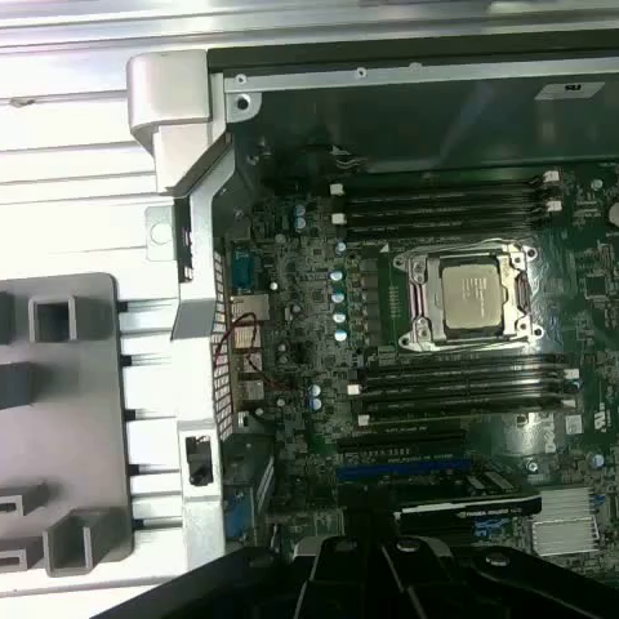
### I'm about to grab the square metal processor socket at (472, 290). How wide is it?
4.1 cm.

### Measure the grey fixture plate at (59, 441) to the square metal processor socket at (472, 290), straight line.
31.1 cm.

